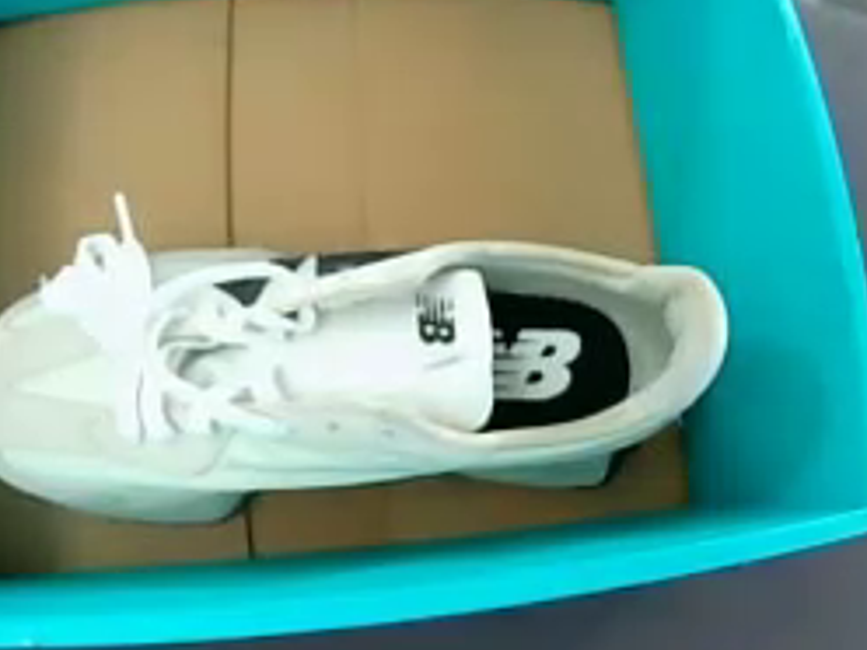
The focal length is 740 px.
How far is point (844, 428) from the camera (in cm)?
23.9
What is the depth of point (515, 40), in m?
0.352
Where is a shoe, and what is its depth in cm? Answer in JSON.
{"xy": [166, 386], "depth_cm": 22.2}
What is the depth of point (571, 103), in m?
0.356
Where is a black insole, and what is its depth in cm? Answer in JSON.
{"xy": [561, 354], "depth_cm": 26.9}
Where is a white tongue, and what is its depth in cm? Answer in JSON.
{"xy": [414, 351], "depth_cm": 22.6}
